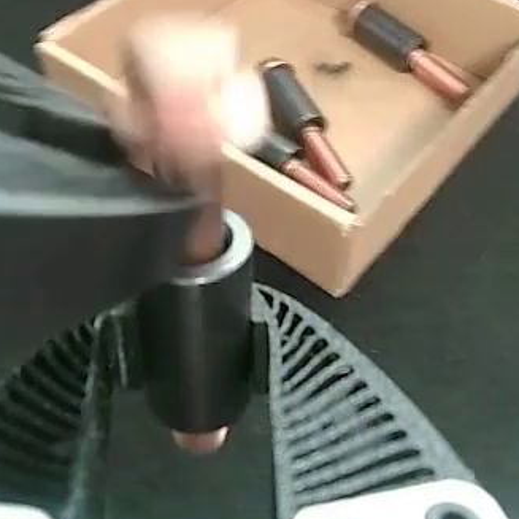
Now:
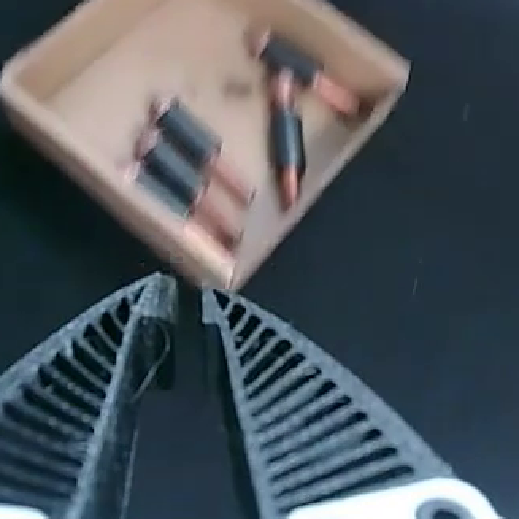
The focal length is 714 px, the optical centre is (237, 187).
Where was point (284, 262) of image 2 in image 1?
[414, 248]
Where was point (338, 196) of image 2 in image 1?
[475, 172]
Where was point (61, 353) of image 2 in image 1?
on the gripper
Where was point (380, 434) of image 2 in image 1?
on the gripper
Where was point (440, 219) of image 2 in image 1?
out of view
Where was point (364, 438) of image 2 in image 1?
on the gripper
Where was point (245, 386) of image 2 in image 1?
on the gripper
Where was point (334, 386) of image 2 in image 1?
on the gripper
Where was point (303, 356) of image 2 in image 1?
on the gripper
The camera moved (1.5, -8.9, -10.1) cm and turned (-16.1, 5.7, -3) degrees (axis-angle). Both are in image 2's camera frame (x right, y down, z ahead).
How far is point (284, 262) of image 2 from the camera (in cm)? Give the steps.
In image 1: (414, 248)
Lens distortion: small
Without the rotation = (414, 248) rotated by (16.1, -5.7, 3) degrees = (344, 53)
Shift in y = 53 − 262 = -209 px
Pixels from centre = 53 − 187 = -134 px
Depth = (focal length × move down − pixels from centre × move ahead) ÷ shift = (714 × (-8.9) − (-134) × (-10.1)) ÷ (-209) = (-6354.6 − 1353.4) ÷ (-209) = -7708 ÷ (-209) = 36.9 cm
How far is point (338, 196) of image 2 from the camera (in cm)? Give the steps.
In image 1: (475, 172)
Lens distortion: small
Without the rotation = (475, 172) rotated by (16.1, -5.7, 3) degrees = (412, -21)
Shift in y = -21 − 196 = -217 px
Pixels from centre = -21 − 187 = -208 px
Depth = (focal length × move down − pixels from centre × move ahead) ÷ shift = (714 × (-8.9) − (-208) × (-10.1)) ÷ (-217) = (-6354.6 − 2100.8) ÷ (-217) = -8455.4 ÷ (-217) = 39.0 cm
